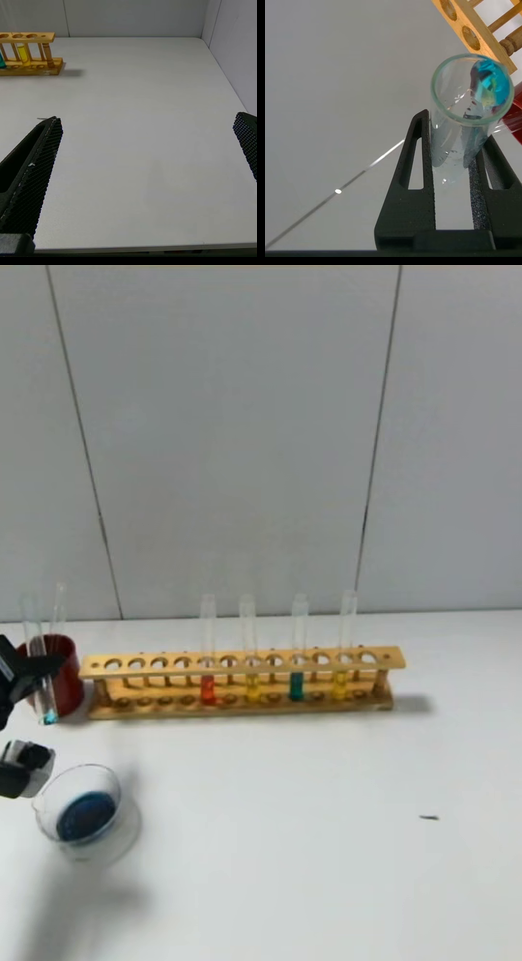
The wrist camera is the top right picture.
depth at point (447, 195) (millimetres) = 402
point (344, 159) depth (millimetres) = 416
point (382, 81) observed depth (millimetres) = 397
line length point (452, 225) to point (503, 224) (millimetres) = 378
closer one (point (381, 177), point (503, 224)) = point (503, 224)
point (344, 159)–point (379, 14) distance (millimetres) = 253
